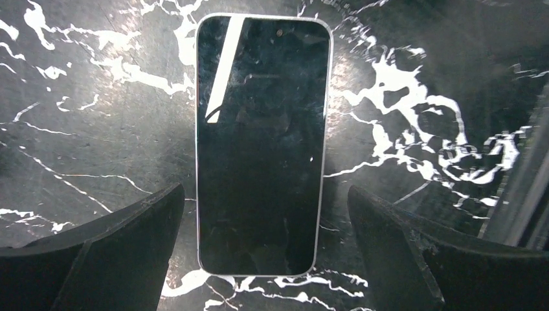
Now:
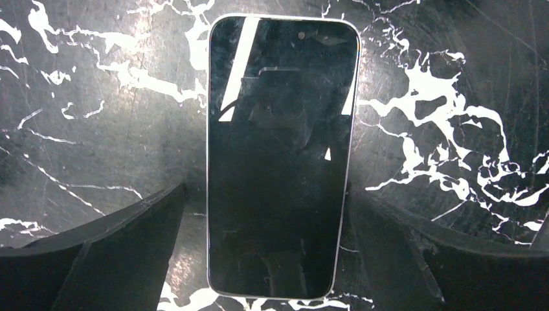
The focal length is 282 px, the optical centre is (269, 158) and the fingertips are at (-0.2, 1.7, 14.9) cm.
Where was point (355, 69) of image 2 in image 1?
[328, 63]
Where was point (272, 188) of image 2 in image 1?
[257, 173]
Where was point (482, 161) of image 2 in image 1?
[442, 144]
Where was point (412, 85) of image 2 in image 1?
[379, 77]
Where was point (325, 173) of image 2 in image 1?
[305, 158]
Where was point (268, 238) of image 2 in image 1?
[254, 224]
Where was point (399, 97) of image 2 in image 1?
[368, 88]
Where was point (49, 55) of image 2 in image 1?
[45, 51]
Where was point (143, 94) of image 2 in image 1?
[135, 87]
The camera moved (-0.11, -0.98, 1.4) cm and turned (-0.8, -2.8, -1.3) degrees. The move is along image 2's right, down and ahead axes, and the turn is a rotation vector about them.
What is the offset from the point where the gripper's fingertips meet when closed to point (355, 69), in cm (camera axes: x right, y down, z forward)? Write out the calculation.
Same point in image 1: (328, 63)
Lens distortion: small, but the parallax is too slight for a reliable depth
Estimated depth: about 13.8 cm
Right of the camera = (x - centre x) * depth / focal length = (355 - 269) * 13.8 / 282 = 4.2 cm
Down from the camera = (y - centre y) * depth / focal length = (69 - 158) * 13.8 / 282 = -4.4 cm
From the fingertips = (right, down, depth) - fingertips = (4.2, -4.4, 13.8) - (-0.2, 1.7, 14.9) = (4.4, -6.1, -1.1) cm
If I closed now, would that point be between the fingertips? no
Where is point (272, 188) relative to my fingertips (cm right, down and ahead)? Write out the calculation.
Same point in image 1: (257, 173)
Lens distortion: small
Without the rotation = (257, 173) rotated by (0.8, 2.8, 1.3) degrees = (270, 169)
Disparity in y = 169 - 188 = -19 px
Pixels from centre = 169 - 158 = 11 px
Depth = (focal length * move down - pixels from centre * move ahead) / disparity = (282 * (-0.98) - 11 * 1.4) / (-19) = (-276.36 - 15.4) / (-19) = -291.76 / (-19) = 15.4 cm
Right of the camera = (x - centre x) * depth / focal length = (272 - 269) * 15.4 / 282 = 0.2 cm
Down from the camera = (y - centre y) * depth / focal length = (188 - 158) * 15.4 / 282 = 1.6 cm
From the fingertips = (right, down, depth) - fingertips = (0.2, 1.6, 15.4) - (-0.2, 1.7, 14.9) = (0.4, -0.1, 0.5) cm
If I closed now, would that point be between the fingertips? yes
